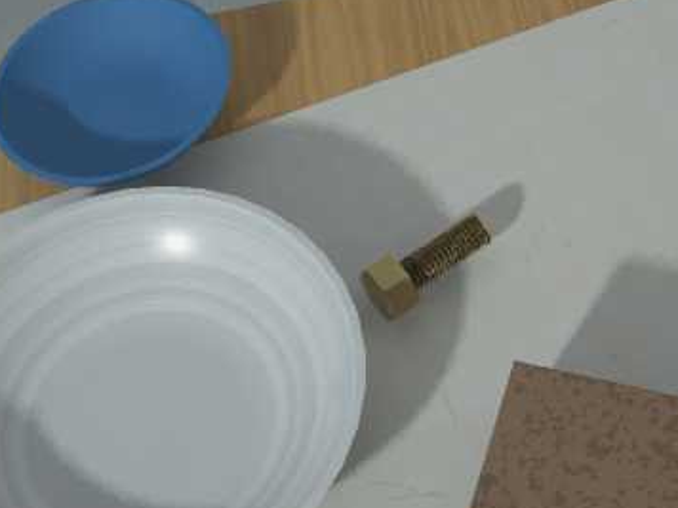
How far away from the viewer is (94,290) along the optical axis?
0.46 metres

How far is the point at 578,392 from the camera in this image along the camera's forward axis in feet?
1.26

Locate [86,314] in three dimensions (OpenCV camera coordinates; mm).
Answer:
(-86, 21, 459)

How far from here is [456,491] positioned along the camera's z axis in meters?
0.41

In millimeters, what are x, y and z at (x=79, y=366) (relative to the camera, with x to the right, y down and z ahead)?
(-87, 38, 453)

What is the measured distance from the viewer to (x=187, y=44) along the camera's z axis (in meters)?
0.52

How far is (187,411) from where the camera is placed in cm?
43.8

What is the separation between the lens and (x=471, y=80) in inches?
19.76

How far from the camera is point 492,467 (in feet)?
1.23

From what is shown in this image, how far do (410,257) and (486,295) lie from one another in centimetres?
2.8

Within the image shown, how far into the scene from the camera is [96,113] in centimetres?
51.4
